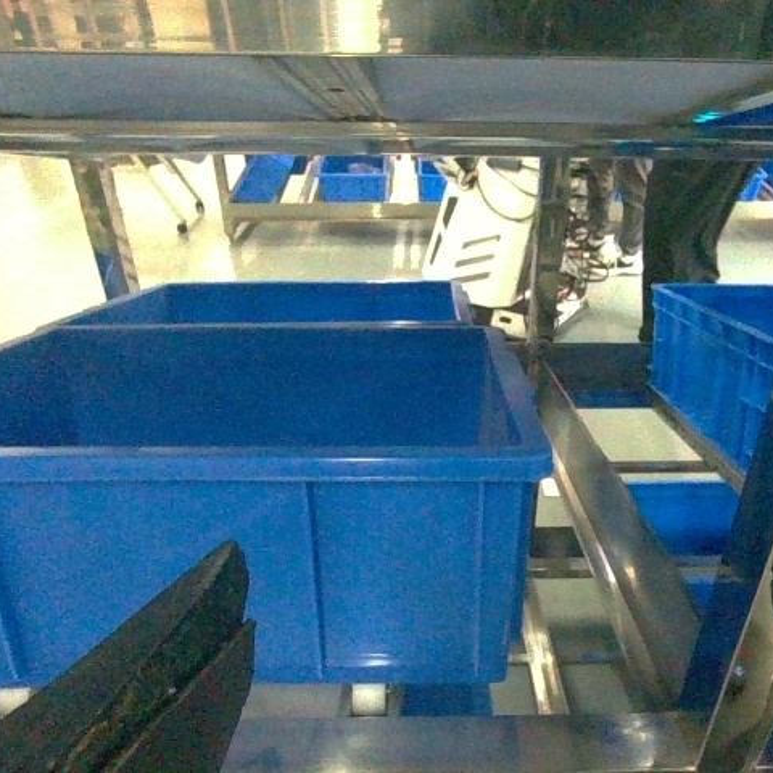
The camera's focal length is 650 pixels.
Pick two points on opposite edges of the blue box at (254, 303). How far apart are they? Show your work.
Physical size: about 48.9 cm
Endpoints: (105, 304), (467, 302)
Size in the image = sqrt((467 - 105)^2 + (304 - 302)^2) = 362 px
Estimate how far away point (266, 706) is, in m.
0.425
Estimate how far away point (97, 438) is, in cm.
69.9
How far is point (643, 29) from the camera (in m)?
0.194
